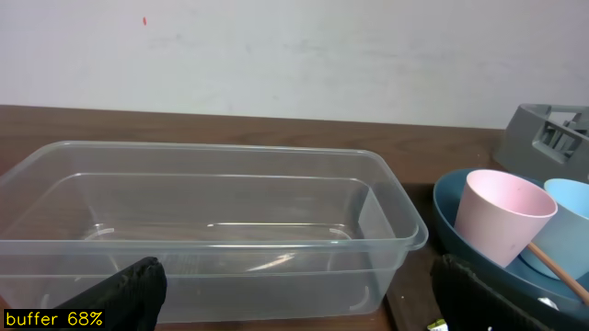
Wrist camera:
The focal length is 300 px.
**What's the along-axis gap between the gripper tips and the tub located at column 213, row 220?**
About 20.3 cm.

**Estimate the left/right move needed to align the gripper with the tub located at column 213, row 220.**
Roughly 9.4 cm left for the tub located at column 213, row 220.

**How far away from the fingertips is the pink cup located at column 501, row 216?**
Approximately 24.6 cm.

